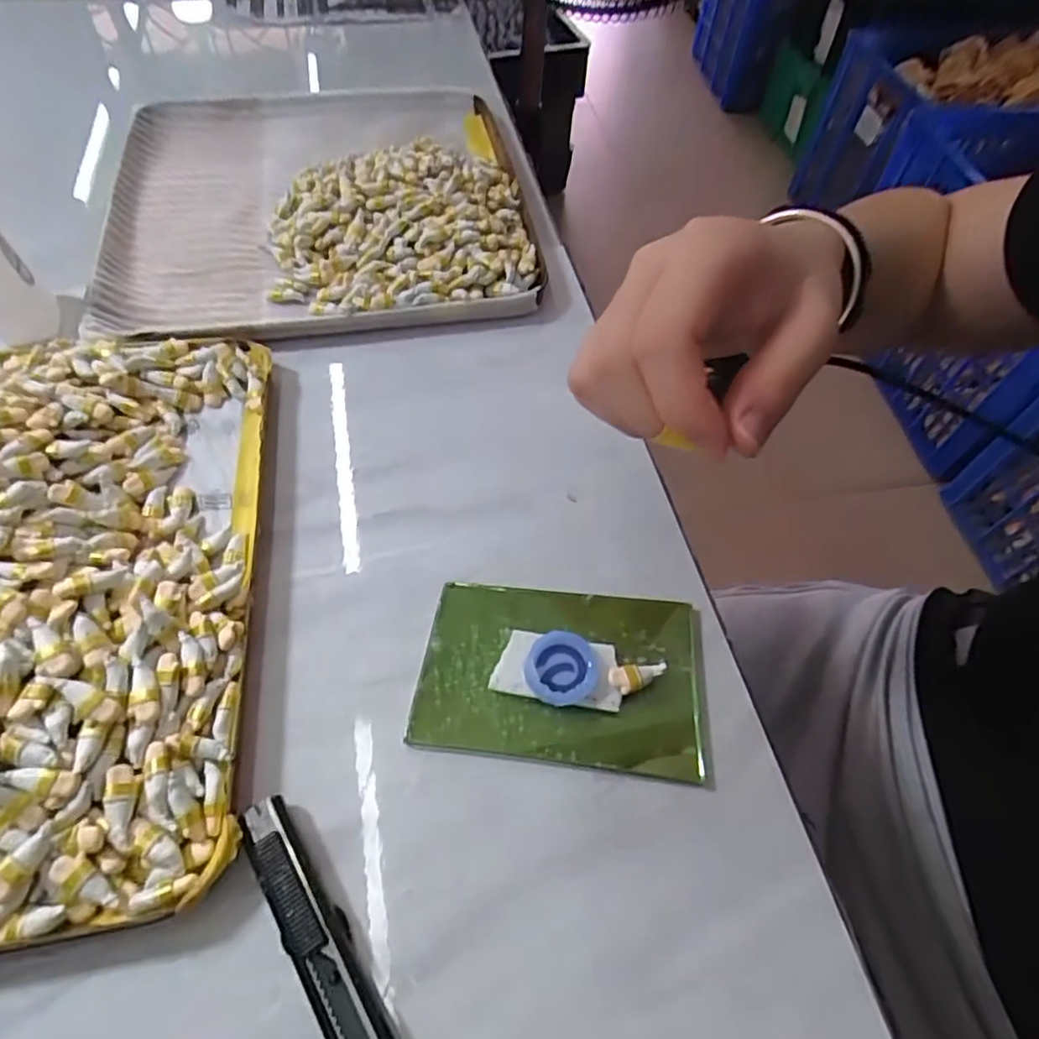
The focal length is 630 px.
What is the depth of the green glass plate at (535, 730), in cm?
23.6
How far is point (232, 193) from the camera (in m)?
0.365
